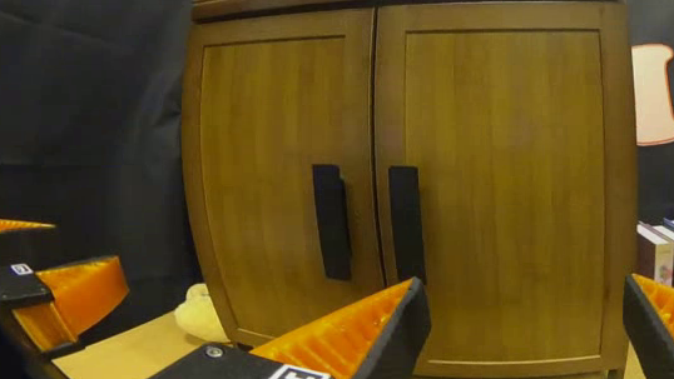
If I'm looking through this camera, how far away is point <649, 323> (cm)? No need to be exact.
~9 centimetres.
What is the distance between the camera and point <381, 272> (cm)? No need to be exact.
~45 centimetres.
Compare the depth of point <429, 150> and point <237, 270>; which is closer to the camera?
Point <429, 150>.
